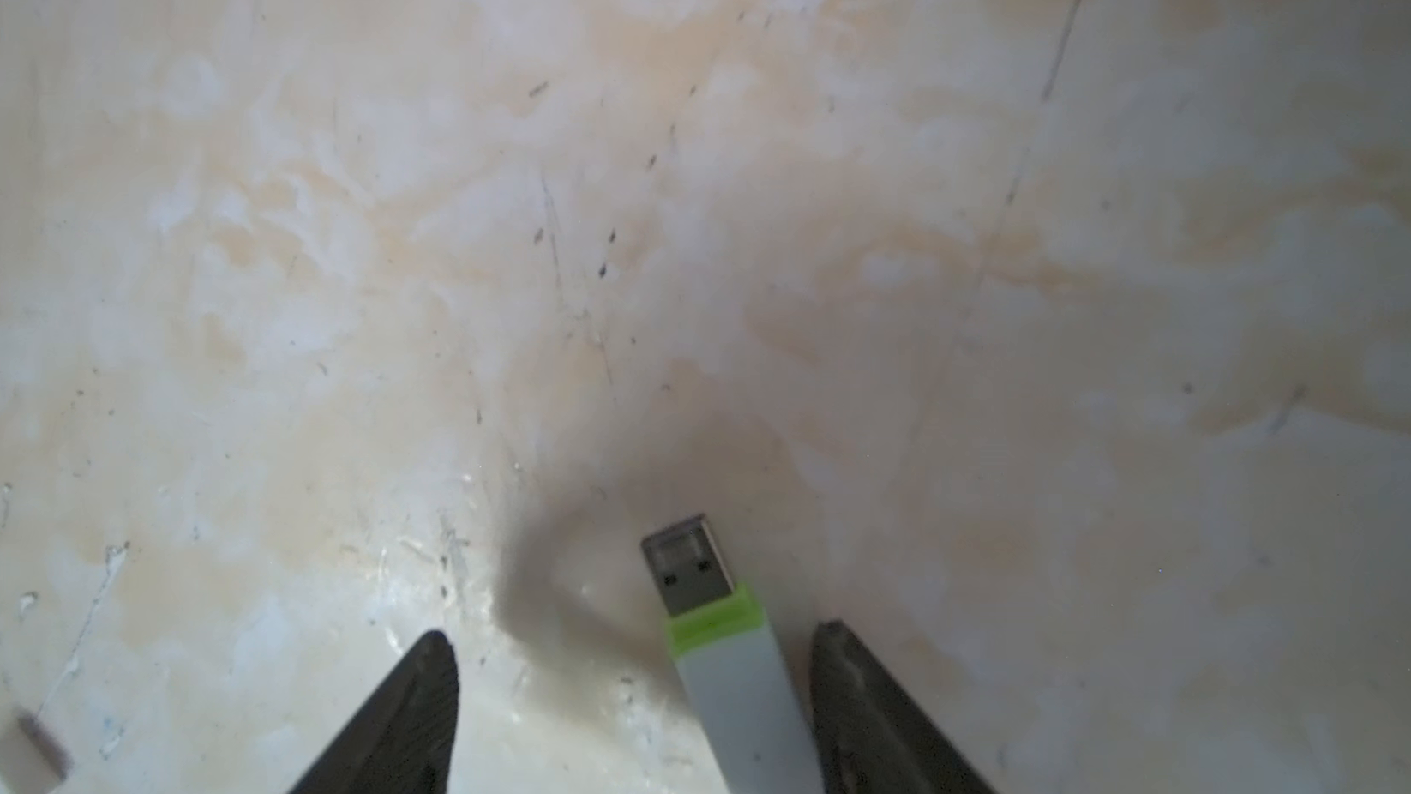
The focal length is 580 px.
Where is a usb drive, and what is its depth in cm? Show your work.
Pixel: (722, 640)
Edge pixels: (698, 716), (790, 679)
Span in the image = sqrt((790 - 698)**2 + (716 - 679)**2) = 99 px
True span ~ 1.6 cm
Distance from the camera = focal length * true span / span in the image = 580 * 1.6 / 99 = 9.4 cm
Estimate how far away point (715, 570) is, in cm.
9.7
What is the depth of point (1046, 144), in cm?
8.7
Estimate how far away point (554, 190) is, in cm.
10.1
